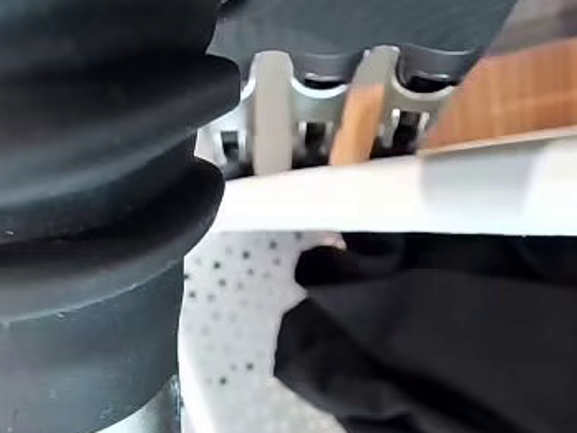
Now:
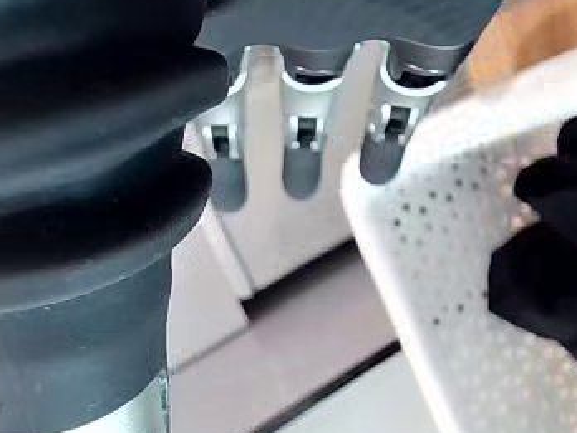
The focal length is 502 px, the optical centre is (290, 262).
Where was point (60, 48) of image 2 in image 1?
on the gripper
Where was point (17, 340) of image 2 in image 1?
on the gripper
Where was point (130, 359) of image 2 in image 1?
on the gripper
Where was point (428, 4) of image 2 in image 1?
on the gripper
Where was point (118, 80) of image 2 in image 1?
on the gripper
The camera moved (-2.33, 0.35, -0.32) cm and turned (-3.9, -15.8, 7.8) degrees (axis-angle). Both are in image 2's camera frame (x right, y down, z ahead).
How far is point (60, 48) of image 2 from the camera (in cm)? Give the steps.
Match in image 1: it moves with the camera, so can't triangulate
Depth ≈ 4.3 cm
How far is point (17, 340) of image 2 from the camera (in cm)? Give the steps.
Match in image 1: it moves with the camera, so can't triangulate
Depth ≈ 5.9 cm
